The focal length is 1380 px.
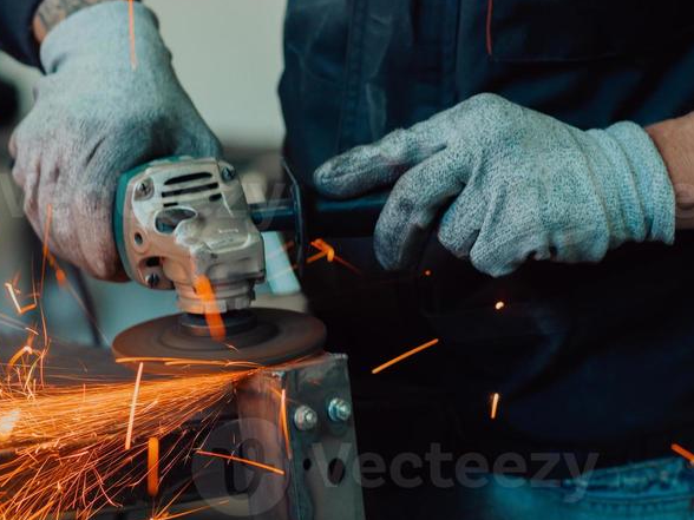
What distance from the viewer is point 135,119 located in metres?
1.26

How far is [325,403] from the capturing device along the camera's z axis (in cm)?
99

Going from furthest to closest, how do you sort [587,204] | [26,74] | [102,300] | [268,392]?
[26,74] → [102,300] → [587,204] → [268,392]

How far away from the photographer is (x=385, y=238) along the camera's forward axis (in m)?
1.18

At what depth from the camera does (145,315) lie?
121 inches

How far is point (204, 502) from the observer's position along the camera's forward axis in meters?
1.19

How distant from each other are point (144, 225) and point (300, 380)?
217 millimetres

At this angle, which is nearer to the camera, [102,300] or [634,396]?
[634,396]

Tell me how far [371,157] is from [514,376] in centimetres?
27

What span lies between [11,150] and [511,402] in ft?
1.78

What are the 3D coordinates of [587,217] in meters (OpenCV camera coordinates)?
(0.20, -0.04, 1.15)

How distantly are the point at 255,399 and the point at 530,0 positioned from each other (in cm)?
47

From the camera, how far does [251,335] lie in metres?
1.10

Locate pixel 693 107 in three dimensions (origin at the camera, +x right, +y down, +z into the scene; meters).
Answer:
(0.32, -0.14, 1.29)

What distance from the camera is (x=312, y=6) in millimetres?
1394

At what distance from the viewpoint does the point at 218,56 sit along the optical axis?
12.8ft

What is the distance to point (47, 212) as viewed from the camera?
1266mm

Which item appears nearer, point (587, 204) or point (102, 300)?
point (587, 204)

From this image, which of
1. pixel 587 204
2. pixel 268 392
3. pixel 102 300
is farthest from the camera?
pixel 102 300

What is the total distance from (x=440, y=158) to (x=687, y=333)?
32 cm

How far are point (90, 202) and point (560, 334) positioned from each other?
1.44ft

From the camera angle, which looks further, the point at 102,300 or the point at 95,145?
the point at 102,300

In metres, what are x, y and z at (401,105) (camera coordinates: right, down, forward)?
(0.05, -0.15, 1.31)
